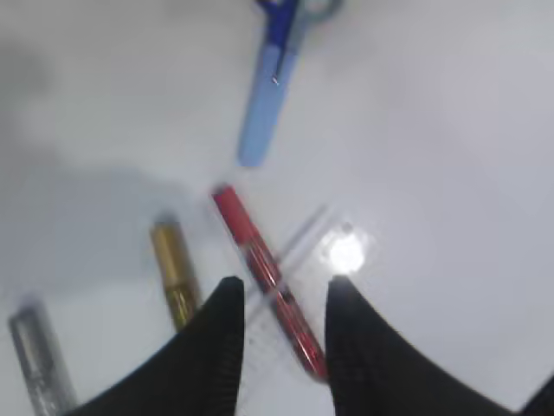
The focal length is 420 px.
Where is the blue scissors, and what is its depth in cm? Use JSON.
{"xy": [291, 17], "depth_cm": 23.5}
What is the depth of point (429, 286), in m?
0.257
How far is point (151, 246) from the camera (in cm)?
22.9
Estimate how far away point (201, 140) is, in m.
0.231
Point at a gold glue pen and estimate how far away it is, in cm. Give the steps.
Pixel: (170, 247)
Edge pixels: (162, 277), (192, 269)
Size in pixels = √((192 - 162)² + (277 - 269)²) = 31 px
True size ≈ 1.6 cm
Distance from the camera = focal length · true size / size in pixels = 420 · 1.6 / 31 = 21.7 cm
